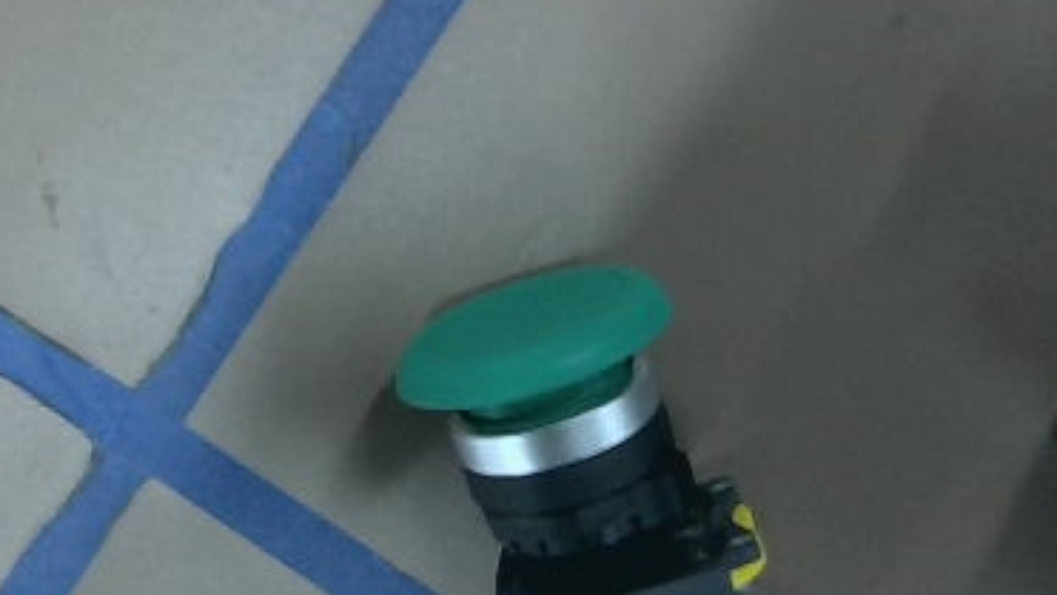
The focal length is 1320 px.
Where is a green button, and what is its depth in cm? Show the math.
Pixel: (534, 351)
Edges: (397, 391), (670, 309)
Span in pixels = sqrt((670 - 397)**2 + (391 - 309)**2) = 285 px
True span ~ 3.9 cm
Distance = focal length * true span / span in pixels = 1320 * 3.9 / 285 = 18.1 cm
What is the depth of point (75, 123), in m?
0.201
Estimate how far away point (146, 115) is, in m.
0.200
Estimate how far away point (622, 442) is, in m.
0.171
